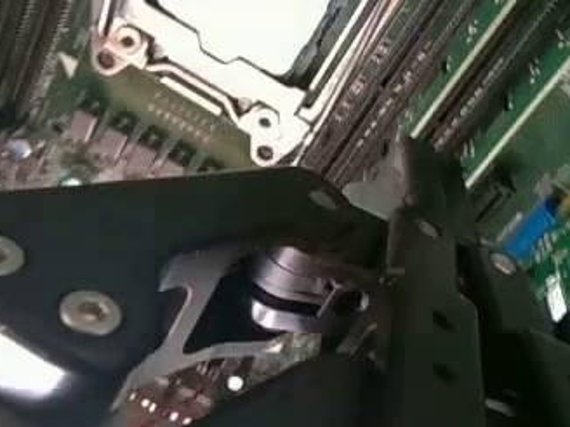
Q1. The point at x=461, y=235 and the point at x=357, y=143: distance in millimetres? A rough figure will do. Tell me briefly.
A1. approx 89 millimeters

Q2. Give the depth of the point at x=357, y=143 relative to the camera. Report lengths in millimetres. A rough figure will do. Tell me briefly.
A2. Its depth is about 216 millimeters.

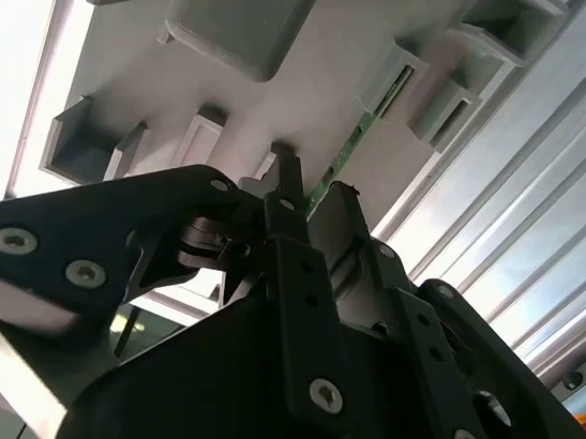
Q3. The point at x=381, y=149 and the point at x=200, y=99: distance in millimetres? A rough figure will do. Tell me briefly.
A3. approx 112 millimeters

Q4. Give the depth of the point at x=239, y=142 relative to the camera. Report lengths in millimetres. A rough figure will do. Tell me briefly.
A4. Its depth is about 256 millimeters.

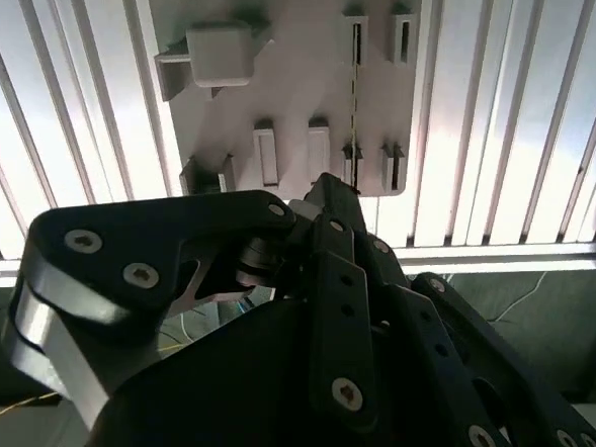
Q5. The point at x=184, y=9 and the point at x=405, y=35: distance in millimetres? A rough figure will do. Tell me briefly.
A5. approx 168 millimeters

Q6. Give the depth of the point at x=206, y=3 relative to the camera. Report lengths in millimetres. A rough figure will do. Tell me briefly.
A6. Its depth is about 302 millimeters.

